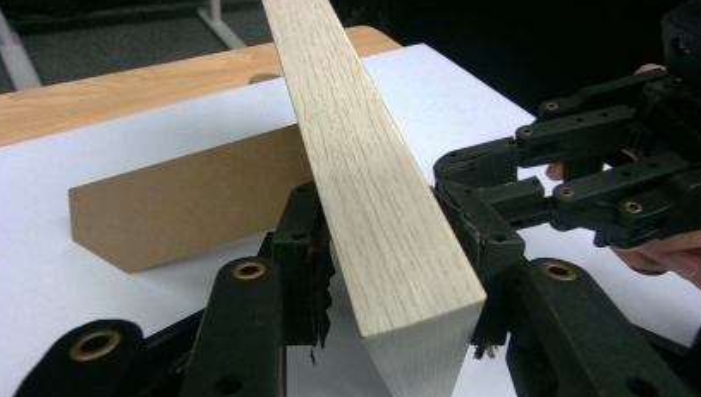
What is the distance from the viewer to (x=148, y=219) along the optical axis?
0.223 m

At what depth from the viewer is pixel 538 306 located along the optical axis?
6.3 cm

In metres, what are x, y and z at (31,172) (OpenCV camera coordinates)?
(-0.235, -0.019, 0.268)

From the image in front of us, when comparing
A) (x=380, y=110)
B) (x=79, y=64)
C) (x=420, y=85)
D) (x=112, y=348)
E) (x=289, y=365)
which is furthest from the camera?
(x=79, y=64)

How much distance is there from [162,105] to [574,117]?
14.16 inches

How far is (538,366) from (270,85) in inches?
15.45

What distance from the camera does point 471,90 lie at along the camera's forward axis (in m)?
0.488

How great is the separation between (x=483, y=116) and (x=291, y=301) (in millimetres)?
433

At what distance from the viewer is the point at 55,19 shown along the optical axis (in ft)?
4.582

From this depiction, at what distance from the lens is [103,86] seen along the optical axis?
1.218 ft

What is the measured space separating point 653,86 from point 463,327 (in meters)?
0.167

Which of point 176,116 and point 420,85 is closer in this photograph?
point 176,116

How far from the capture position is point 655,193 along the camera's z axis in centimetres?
14.5

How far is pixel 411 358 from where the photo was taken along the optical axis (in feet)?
0.246

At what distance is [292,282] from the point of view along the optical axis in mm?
77

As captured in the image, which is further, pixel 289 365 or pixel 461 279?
pixel 289 365

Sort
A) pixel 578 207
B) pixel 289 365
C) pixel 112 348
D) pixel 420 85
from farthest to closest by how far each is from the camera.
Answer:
pixel 420 85, pixel 289 365, pixel 578 207, pixel 112 348

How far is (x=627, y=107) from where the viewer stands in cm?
18.1

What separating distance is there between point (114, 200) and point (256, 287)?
0.198 m

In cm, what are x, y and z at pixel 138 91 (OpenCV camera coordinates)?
(-21.8, -11.0, 37.7)

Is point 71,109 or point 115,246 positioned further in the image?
point 71,109

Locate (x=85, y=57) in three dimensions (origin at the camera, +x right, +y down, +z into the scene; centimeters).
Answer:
(-95.2, -50.5, 130.9)

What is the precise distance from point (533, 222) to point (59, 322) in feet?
0.844
